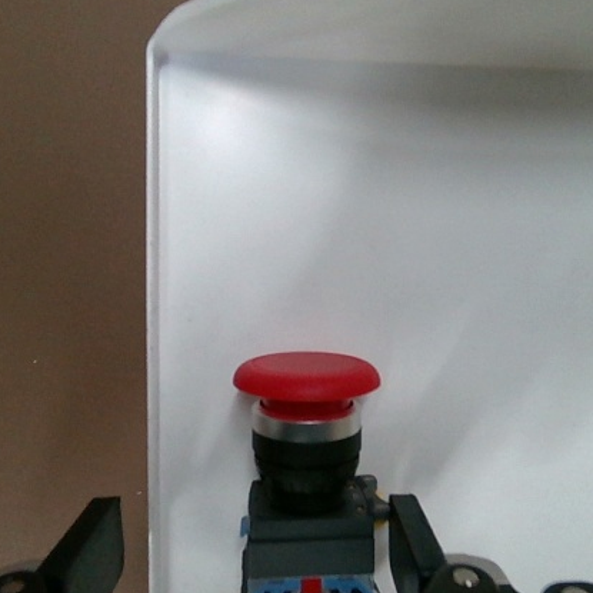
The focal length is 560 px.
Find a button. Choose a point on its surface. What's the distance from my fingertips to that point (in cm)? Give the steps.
Where the fingertips would meet: at (254, 513), depth ≈ 16.4 cm
Button: at (307, 379), depth ≈ 14.3 cm
Forward = object depth - fingertip depth = 14.3 - 16.4 = -2.1 cm
Right of the fingertips ≈ 1.5 cm
Down from the fingertips ≈ -4.3 cm
Total distance = sqrt(forward^2 + right^2 + down^2) = sqrt((-2.1)^2 + 1.5^2 + (-4.3)^2) = 5.0 cm
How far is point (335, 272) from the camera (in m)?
0.168
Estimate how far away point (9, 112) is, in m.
0.301
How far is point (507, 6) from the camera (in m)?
0.141
